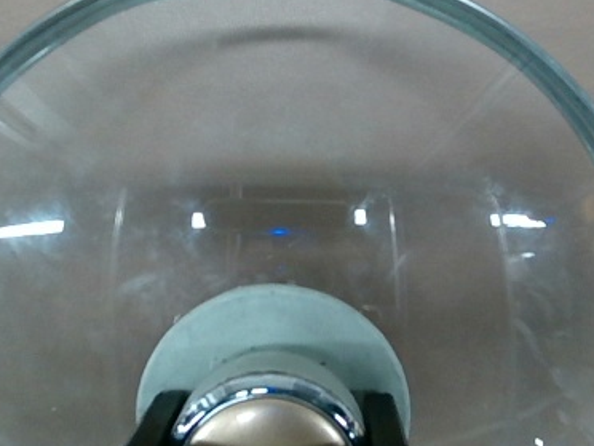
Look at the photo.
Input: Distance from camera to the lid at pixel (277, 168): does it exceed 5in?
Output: Yes.
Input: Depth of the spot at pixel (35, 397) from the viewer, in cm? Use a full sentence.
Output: The spot at pixel (35, 397) is at a depth of 23.6cm.
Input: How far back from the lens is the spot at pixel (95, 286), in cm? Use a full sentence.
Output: The z-distance from the camera to the spot at pixel (95, 286) is 23.7cm.
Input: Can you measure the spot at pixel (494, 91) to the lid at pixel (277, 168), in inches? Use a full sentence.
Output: The distance from the spot at pixel (494, 91) to the lid at pixel (277, 168) is 3.4in.
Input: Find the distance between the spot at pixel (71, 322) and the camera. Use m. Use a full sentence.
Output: The depth of the spot at pixel (71, 322) is 0.237m.
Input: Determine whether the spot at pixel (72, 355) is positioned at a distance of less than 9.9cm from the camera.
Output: No.
